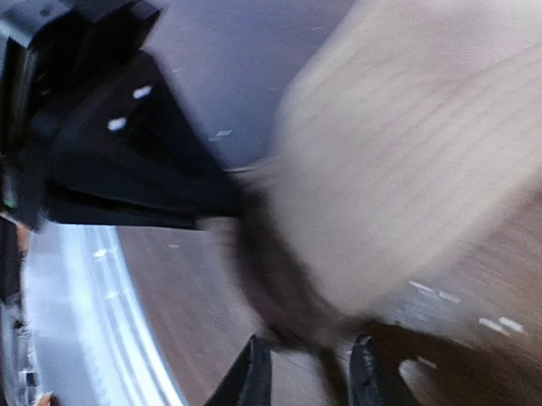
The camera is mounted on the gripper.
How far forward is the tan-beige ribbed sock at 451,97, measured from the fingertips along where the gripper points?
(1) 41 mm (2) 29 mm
1
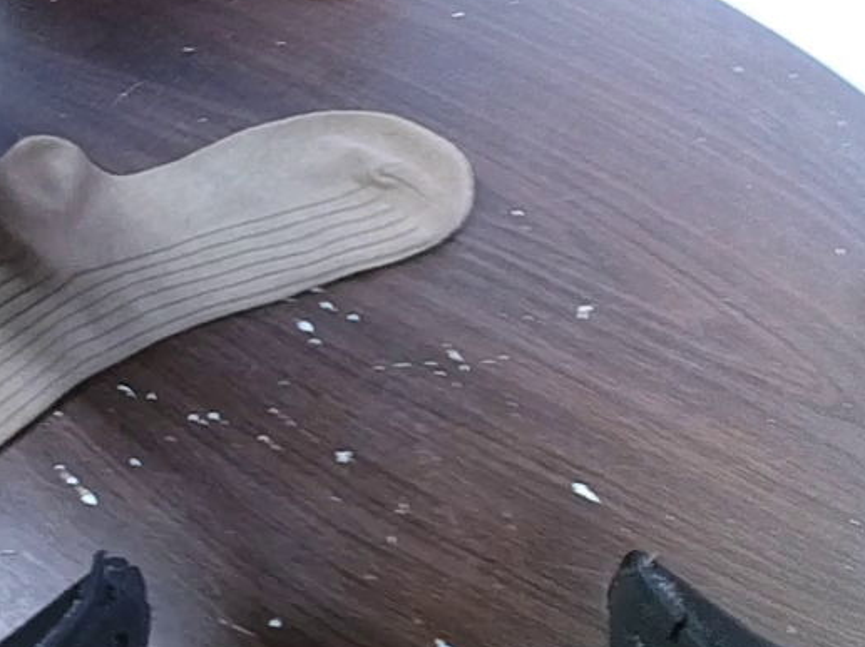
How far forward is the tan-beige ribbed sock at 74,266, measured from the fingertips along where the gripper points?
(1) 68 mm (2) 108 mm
2
